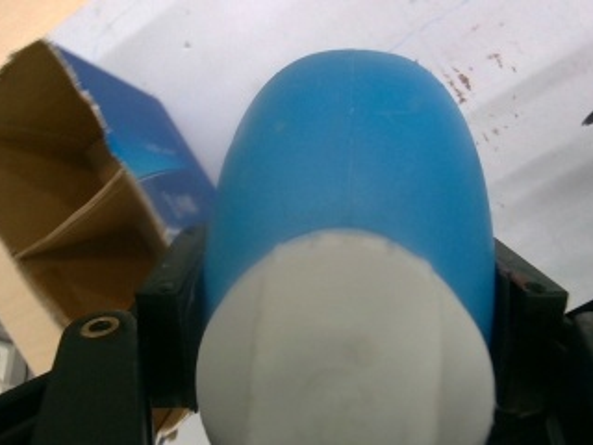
How far apart are the surface at x=334, y=147 and the surface at x=454, y=275 in real space, point to point?
[A] 1.2 inches
[B] 0.6 inches

[A]

Depth to the surface at x=549, y=82, please.
[A] 22.5 inches
[B] 14.8 inches
[C] 9.7 inches

[B]

So how far away from us is the surface at x=93, y=123 in this picture?
[A] 10.0 inches
[B] 14.5 inches
[C] 20.9 inches

[B]

Tell me the distance between the surface at x=54, y=216 and the surface at x=123, y=325.
[A] 11.6 inches
[B] 24.5 inches
[C] 51.9 inches

[A]

Distance of the surface at x=454, y=275 from the lens?
[A] 1.6 inches
[B] 2.8 inches

[B]

camera to the surface at x=4, y=180 distance pls
[A] 11.2 inches
[B] 6.1 inches

[A]

What is the direct line distance between the surface at x=4, y=180 and the surface at x=93, y=123?
[A] 8.5 inches
[B] 4.2 inches

[B]

What's the range from the camera to the surface at x=123, y=325?
[A] 4.6 inches
[B] 8.0 inches
[C] 2.7 inches

[C]

